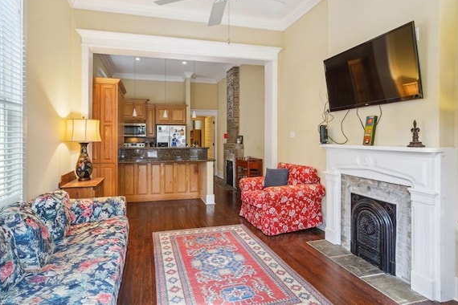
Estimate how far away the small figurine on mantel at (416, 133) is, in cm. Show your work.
Edge pixels: (415, 119), (415, 147)
Real size ~ 24.0 cm
Apparent size = 147 - 119 = 28 px
Focal length ~ 250 px
Depth = focal length * real size / apparent size = 250 * 24.0 / 28 = 214.3 cm
